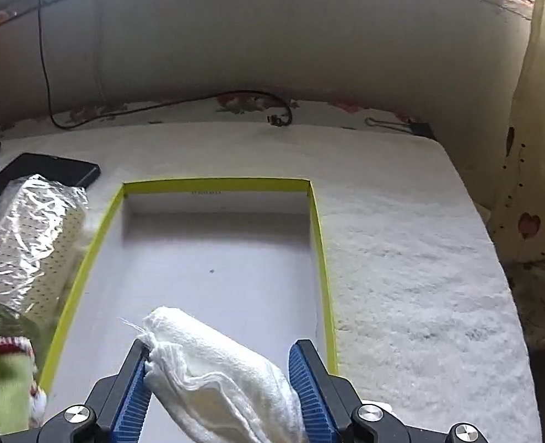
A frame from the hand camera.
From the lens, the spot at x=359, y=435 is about 7 centimetres away.
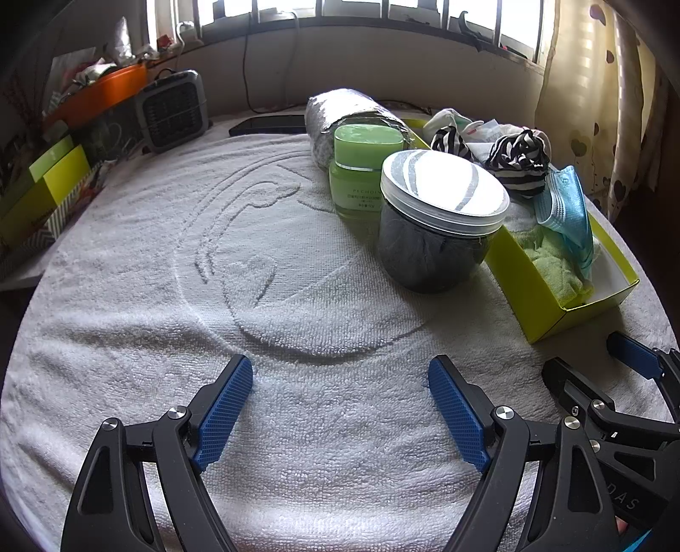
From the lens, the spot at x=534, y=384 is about 11 centimetres away.
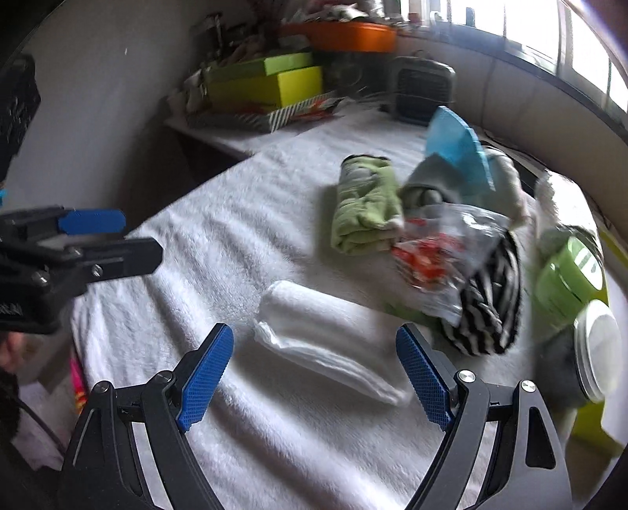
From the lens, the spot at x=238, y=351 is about 14 centimetres away.
